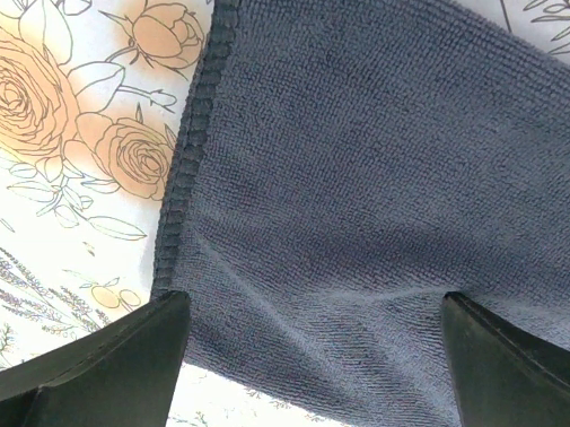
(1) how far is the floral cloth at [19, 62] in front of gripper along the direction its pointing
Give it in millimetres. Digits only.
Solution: 44
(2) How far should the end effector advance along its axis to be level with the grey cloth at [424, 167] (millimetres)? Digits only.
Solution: 13
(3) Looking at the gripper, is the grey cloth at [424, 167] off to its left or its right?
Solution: right
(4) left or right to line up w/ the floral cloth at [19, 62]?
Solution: left
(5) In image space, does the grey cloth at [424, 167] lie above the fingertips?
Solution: yes
